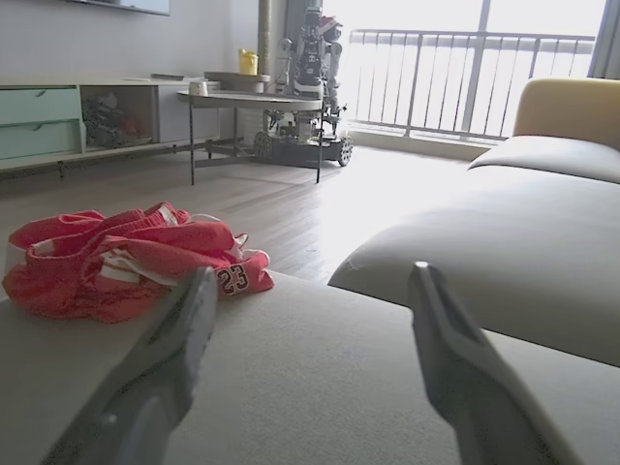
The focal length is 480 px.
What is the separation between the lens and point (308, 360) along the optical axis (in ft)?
1.408

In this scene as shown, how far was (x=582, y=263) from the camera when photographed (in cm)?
74.6

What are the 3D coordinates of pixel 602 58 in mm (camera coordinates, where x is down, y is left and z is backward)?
(-1107, -1867, -2986)

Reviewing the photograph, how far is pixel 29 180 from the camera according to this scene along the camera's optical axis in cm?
237.1

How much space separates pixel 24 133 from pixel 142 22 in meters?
1.091

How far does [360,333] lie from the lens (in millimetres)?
478

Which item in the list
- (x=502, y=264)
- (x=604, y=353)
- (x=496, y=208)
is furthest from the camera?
(x=496, y=208)

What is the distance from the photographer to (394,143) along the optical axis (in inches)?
149.83

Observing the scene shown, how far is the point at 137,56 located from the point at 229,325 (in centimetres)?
268.7

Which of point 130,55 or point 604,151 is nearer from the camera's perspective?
point 604,151

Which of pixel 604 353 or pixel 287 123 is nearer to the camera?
pixel 604 353

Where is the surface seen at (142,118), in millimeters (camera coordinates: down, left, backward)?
(-617, 905, -2562)

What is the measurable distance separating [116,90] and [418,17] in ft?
7.602

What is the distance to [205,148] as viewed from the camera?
3010 millimetres

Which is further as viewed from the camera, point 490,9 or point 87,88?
point 490,9

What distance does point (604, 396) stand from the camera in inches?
15.88

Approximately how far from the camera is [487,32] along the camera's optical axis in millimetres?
3395

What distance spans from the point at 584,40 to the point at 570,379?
3456mm

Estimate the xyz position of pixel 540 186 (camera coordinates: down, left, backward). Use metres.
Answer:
(-0.120, -0.602, -1.253)

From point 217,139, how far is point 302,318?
2720mm

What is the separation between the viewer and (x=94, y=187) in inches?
91.60

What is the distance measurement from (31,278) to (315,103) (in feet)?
6.845

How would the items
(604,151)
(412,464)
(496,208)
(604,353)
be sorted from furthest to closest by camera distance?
(604,151), (496,208), (604,353), (412,464)
